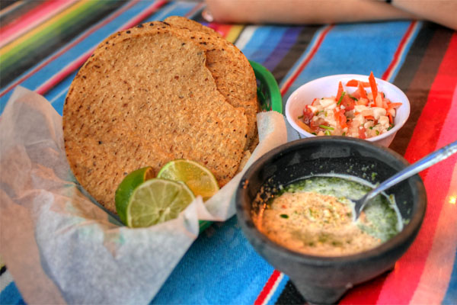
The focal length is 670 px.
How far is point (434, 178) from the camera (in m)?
0.449
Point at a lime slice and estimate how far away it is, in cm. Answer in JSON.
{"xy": [157, 202], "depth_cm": 41.9}
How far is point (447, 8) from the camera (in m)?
0.589
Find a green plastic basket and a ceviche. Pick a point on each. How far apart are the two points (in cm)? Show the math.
Green plastic basket: pixel (265, 101), depth: about 52.2 cm
Ceviche: pixel (350, 112), depth: about 47.7 cm
Gap in the image plane: about 6.0 cm
Depth gap = 52.2 - 47.7 = 4.5 cm
Straight-line distance = sqrt(gap in the image plane^2 + depth gap^2) = sqrt(6.0^2 + 4.5^2) = 7.5 cm
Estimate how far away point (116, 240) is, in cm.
39.8
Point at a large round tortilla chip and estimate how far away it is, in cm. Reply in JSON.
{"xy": [147, 112], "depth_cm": 47.9}
